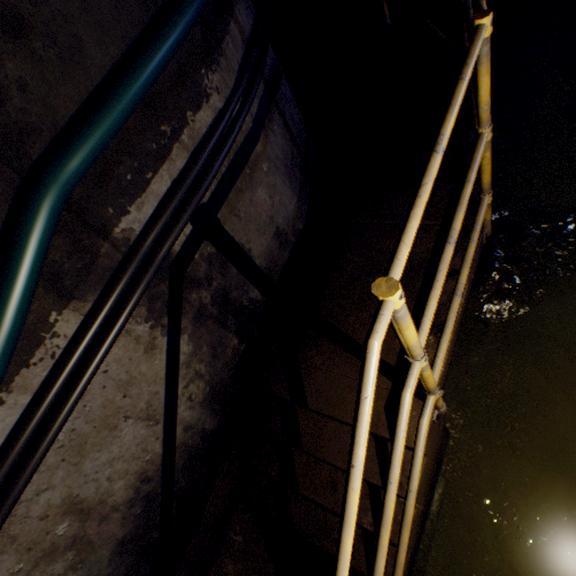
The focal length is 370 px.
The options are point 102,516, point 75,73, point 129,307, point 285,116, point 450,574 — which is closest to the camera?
point 75,73

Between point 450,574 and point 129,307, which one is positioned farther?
point 450,574

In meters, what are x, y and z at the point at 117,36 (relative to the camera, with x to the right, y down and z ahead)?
(-0.74, -1.09, 1.70)

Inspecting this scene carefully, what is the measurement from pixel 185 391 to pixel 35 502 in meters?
0.90

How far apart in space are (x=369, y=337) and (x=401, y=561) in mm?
1542

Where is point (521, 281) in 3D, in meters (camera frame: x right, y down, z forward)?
(1.85, -0.05, 2.86)

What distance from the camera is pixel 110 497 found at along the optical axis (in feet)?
6.60

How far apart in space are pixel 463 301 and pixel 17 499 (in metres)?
2.47

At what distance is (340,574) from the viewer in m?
1.07

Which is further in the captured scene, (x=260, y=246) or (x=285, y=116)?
(x=285, y=116)

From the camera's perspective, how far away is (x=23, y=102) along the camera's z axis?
4.75 feet

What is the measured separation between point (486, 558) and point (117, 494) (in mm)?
2340

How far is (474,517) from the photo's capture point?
2382 mm

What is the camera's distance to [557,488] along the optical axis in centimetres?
228

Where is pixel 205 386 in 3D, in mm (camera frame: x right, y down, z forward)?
(-559, 682, 2486)

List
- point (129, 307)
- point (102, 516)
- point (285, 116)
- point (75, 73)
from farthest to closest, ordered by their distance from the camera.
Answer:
1. point (285, 116)
2. point (102, 516)
3. point (129, 307)
4. point (75, 73)

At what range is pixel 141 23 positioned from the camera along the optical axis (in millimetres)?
1785

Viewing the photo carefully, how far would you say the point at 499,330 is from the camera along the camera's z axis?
2950 mm

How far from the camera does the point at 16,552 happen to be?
5.42ft

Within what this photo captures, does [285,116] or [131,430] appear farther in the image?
[285,116]

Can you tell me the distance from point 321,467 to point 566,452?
1655 mm

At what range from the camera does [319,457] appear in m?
2.25

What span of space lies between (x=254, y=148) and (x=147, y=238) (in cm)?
106
